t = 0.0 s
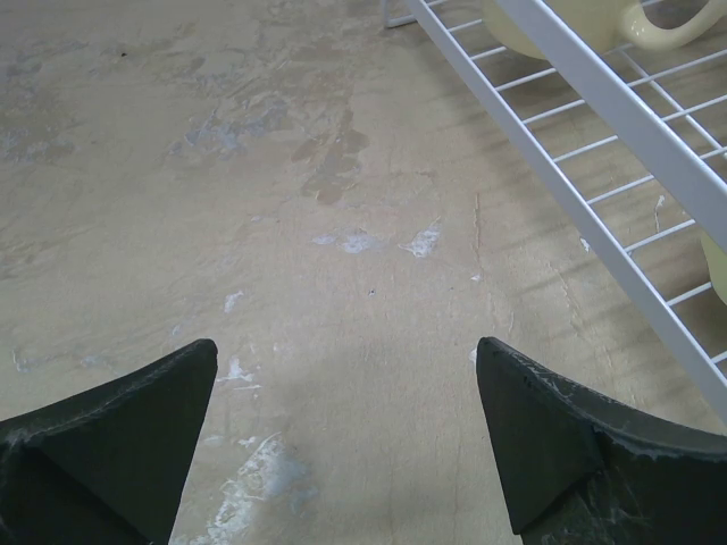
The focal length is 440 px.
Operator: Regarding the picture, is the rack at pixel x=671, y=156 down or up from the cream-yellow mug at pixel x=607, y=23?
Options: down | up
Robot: down
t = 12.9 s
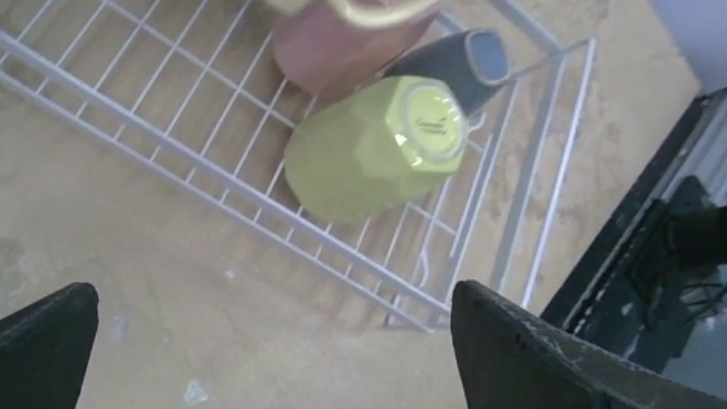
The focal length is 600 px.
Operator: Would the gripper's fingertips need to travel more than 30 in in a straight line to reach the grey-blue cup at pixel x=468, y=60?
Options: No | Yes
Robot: No
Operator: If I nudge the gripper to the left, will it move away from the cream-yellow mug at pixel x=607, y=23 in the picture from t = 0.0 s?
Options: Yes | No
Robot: Yes
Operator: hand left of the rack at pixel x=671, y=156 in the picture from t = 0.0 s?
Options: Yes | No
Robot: Yes
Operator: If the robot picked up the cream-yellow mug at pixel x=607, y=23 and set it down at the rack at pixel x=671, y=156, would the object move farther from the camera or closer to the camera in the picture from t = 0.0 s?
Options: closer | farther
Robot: closer
